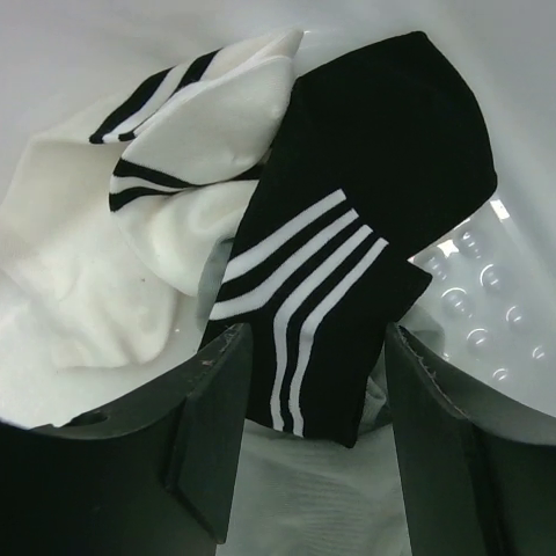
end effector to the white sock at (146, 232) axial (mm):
37
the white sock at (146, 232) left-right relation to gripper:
left
